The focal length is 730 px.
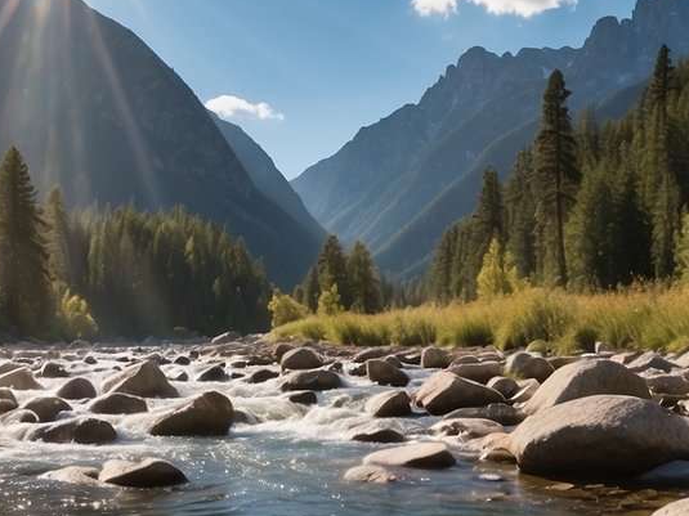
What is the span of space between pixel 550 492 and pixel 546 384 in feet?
9.95

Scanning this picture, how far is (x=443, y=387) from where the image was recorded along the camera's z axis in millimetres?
10161

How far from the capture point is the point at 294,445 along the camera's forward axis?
7.78 metres

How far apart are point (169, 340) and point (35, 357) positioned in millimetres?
50600

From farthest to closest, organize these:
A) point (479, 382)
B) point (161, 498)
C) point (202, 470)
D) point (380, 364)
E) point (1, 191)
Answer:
point (1, 191) > point (380, 364) > point (479, 382) > point (202, 470) > point (161, 498)

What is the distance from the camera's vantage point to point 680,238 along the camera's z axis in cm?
5075

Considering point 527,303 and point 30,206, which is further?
point 30,206

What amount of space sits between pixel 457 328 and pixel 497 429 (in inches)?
555

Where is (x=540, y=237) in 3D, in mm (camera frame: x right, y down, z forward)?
(18092, -1953, 70765)

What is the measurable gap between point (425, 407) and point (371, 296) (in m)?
62.7

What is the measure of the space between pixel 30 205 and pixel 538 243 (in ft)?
152

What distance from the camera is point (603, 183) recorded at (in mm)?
60315

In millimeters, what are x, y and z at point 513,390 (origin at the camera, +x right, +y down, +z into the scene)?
(2407, 1937, 10931)

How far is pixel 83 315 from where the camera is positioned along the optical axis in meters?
58.1

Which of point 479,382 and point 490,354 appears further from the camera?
point 490,354

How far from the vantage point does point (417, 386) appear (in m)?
13.2

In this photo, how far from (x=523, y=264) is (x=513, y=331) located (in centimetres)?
5640

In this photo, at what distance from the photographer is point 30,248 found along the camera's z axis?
1748 inches

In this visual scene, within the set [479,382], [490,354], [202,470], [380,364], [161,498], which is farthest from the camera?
[490,354]

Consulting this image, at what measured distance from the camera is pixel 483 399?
1006cm

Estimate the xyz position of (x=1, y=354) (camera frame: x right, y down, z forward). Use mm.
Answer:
(-12598, 3540, 25521)

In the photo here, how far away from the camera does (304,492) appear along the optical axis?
18.2ft

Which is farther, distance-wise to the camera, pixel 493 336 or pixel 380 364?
pixel 493 336
